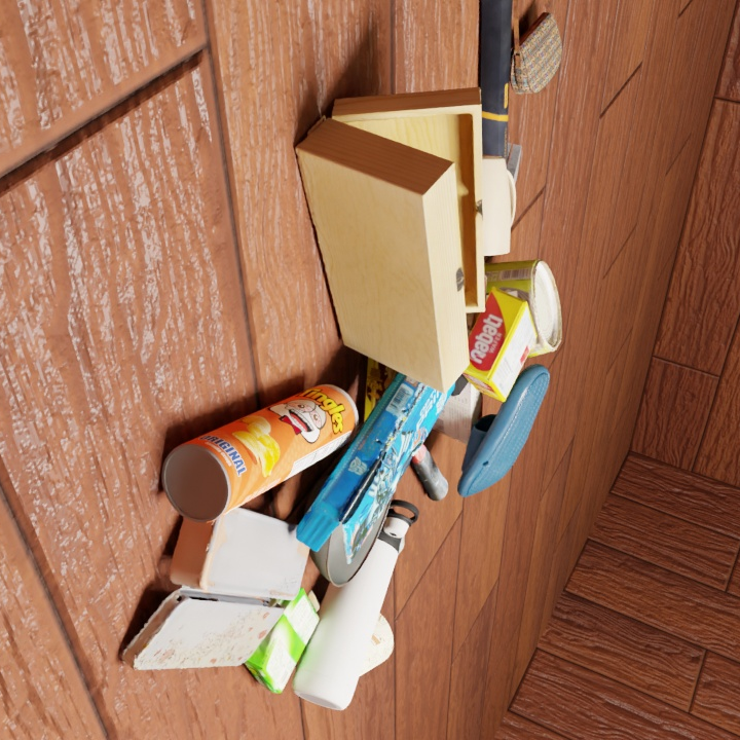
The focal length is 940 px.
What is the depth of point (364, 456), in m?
0.884
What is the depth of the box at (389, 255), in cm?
83.5
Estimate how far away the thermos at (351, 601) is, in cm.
107.2
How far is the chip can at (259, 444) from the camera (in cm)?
79.5
